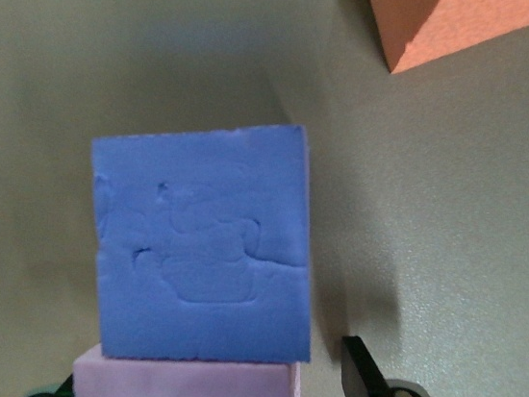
From the image, the width of the blue block is estimated at 5.5 cm.
In this image, the depth of the blue block is roughly 9.5 cm.
